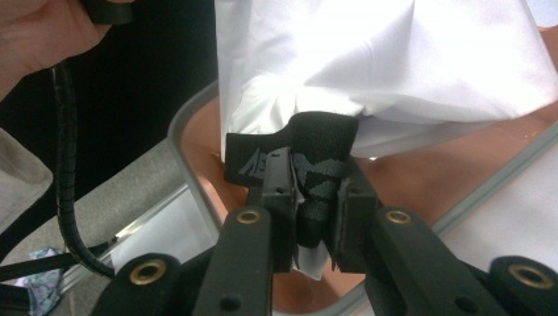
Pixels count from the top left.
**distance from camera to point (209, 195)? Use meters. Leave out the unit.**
0.200

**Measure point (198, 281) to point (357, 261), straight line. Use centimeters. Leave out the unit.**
4.3

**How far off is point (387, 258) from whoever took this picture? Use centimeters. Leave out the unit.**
6.3

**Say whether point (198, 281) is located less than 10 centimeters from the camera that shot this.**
yes

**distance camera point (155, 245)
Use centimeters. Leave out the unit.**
28.2

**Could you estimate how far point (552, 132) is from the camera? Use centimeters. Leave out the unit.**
12.9

